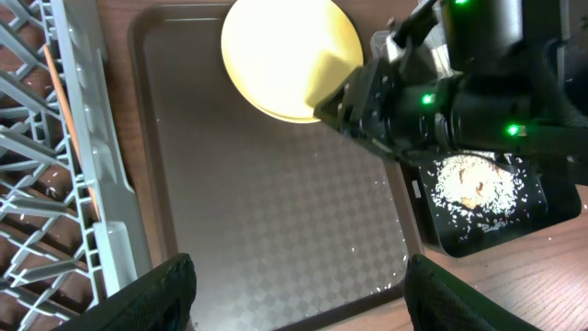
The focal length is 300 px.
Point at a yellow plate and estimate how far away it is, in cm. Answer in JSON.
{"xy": [290, 45], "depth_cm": 39.8}
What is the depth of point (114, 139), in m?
0.287
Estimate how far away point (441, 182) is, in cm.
42.3
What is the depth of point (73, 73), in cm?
23.1
